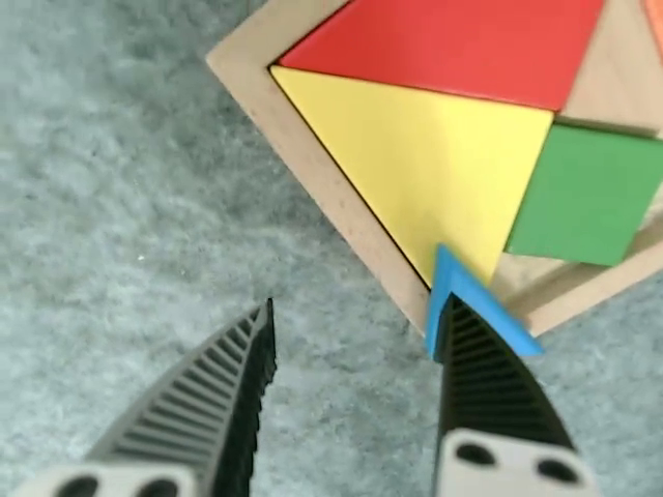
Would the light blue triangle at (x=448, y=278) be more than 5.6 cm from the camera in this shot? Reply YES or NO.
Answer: YES
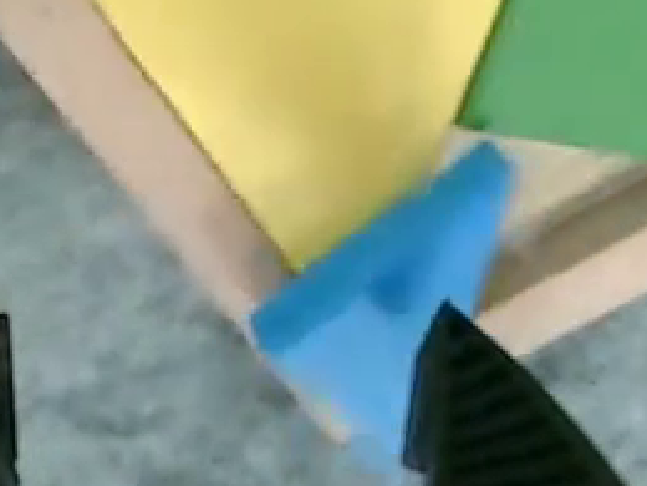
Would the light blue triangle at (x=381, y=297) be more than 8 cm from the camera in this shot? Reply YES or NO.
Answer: YES
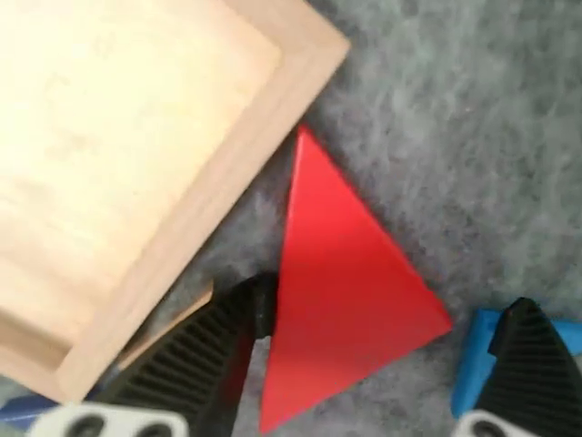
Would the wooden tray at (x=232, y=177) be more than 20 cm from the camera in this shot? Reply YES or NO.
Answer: NO
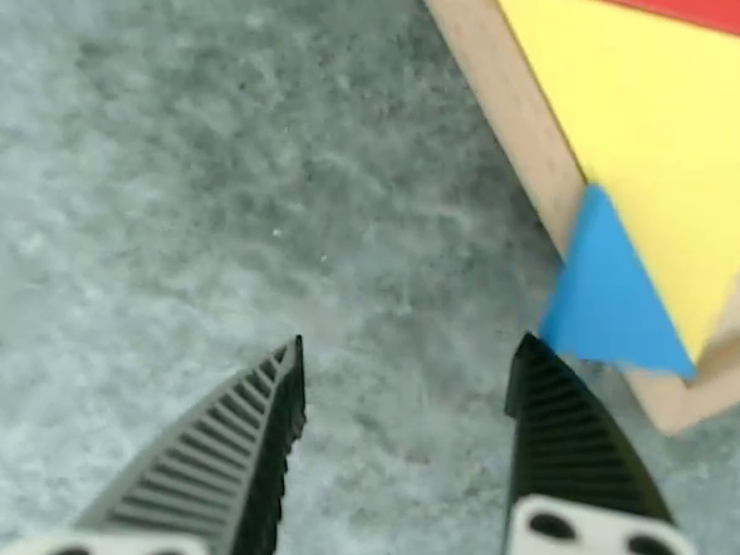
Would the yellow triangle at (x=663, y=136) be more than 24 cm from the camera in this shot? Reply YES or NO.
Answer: NO
